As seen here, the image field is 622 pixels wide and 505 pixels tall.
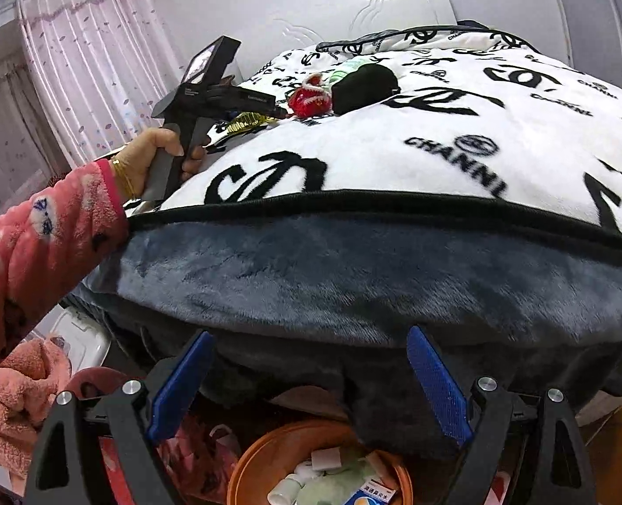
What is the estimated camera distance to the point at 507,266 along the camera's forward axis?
8.9 cm

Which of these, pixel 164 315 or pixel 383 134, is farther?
pixel 164 315

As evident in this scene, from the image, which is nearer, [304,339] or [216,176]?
[304,339]

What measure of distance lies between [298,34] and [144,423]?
91.46 inches

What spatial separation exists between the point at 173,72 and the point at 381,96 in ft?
8.547

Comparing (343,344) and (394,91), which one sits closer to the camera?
(343,344)

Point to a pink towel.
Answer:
(13, 398)

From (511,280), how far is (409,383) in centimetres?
8.6

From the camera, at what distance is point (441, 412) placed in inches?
2.80

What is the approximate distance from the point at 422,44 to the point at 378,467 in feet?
3.426

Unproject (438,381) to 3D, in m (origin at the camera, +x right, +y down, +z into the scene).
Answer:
(0.044, 0.044, 0.077)

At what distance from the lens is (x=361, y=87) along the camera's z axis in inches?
10.22

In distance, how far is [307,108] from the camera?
0.295 m

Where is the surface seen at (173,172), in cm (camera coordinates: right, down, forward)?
(-15.0, -8.8, 26.0)

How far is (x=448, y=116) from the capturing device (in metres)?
0.161

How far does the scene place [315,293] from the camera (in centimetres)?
12.9

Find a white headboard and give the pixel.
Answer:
(351, 2)

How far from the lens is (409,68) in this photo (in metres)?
0.348

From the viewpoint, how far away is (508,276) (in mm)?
88

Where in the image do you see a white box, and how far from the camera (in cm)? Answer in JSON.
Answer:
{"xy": [84, 341], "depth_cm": 44.4}
